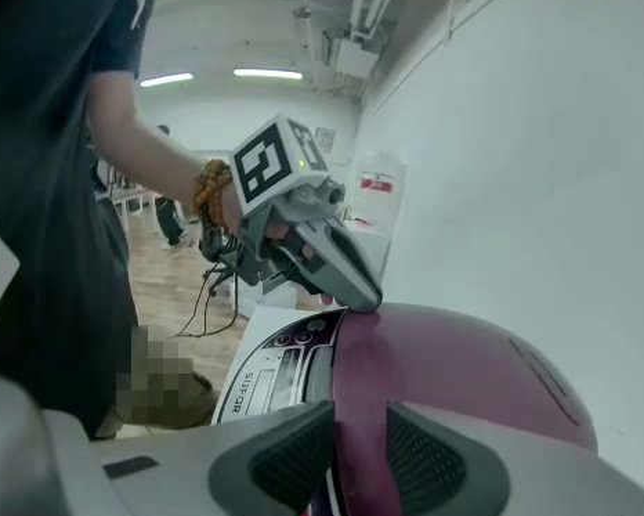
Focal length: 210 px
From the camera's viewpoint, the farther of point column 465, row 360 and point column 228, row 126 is point column 228, row 126.
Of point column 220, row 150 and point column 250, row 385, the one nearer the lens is point column 250, row 385.
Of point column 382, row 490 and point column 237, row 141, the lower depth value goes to point column 382, row 490.
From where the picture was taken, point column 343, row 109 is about 4.5 m away.
